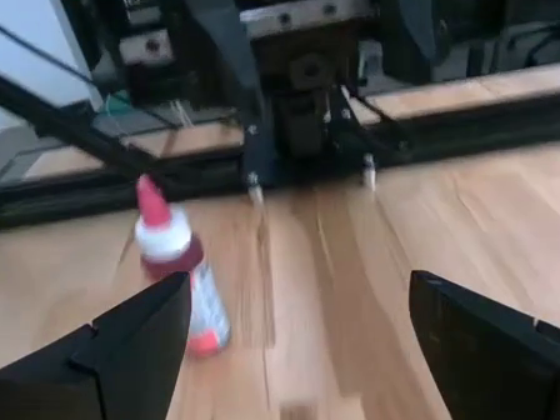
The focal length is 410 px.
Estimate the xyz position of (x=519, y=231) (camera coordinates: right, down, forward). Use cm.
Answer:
(17.5, 1.6, 30.0)

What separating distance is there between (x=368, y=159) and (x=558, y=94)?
9.18 inches

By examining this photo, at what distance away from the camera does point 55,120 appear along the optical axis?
34.9 centimetres

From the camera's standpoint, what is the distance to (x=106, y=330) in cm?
7.0

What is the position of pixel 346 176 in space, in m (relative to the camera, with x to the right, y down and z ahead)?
(0.064, -0.032, 0.393)

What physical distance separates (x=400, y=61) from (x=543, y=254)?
8.24 inches

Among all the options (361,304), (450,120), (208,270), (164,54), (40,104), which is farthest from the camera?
(450,120)

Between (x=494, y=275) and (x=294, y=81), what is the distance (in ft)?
0.603

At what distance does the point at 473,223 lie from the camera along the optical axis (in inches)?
12.39

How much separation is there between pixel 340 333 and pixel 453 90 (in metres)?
0.392

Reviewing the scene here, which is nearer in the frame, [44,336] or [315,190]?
[44,336]

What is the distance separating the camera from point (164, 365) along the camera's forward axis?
0.273 feet

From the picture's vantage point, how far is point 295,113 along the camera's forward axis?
0.358 metres

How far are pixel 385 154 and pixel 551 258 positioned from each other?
0.489ft

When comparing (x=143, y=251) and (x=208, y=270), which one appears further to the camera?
(x=208, y=270)

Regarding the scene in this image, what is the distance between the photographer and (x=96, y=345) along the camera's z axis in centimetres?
6.4

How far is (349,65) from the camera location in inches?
8.04

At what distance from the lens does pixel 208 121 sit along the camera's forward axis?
0.561 meters

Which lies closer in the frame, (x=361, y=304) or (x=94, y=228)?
(x=361, y=304)

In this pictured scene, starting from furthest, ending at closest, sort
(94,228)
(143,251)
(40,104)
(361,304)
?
(94,228) > (40,104) > (361,304) > (143,251)

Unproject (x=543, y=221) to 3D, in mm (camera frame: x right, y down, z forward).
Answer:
(196, 9, 305)

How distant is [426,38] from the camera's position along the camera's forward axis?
0.142 metres
